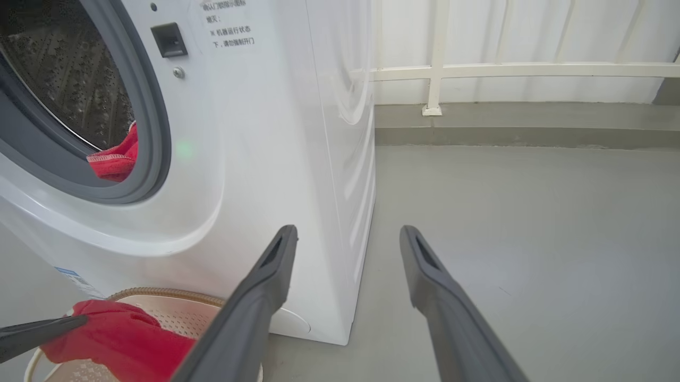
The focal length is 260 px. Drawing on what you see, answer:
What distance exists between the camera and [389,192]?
73.2 cm

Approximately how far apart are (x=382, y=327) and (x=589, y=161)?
804 mm

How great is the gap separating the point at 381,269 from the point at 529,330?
264 mm

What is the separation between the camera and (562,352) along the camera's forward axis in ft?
1.25

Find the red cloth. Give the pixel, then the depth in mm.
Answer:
(115, 162), 286 mm

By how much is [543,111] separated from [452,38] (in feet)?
1.38

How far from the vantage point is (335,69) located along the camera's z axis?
0.24 metres

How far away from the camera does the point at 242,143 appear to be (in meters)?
0.20

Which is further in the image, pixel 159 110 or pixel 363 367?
pixel 363 367

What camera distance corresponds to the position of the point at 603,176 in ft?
2.25

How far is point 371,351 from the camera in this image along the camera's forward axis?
1.367ft

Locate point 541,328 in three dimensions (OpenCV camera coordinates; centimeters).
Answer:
(33.1, 22.8, 41.3)

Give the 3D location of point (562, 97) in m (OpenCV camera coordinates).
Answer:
(0.829, -0.343, 0.937)

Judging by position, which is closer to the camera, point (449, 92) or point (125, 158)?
point (125, 158)

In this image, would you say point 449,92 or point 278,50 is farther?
point 449,92

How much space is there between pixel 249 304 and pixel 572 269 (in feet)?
2.12

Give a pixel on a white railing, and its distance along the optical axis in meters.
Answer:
(504,69), 0.823 meters

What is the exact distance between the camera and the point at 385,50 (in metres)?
0.89

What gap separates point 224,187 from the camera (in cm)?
23.2
